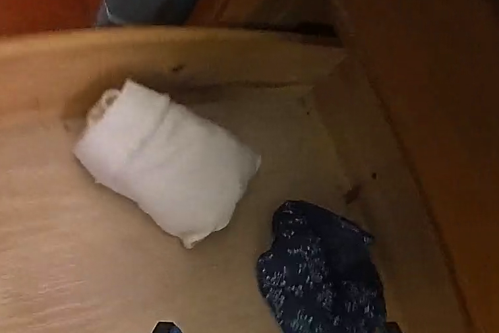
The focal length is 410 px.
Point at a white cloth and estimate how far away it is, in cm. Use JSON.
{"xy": [143, 146], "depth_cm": 18.3}
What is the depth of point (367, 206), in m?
0.295
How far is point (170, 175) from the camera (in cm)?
19.1
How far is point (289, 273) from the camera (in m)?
0.228
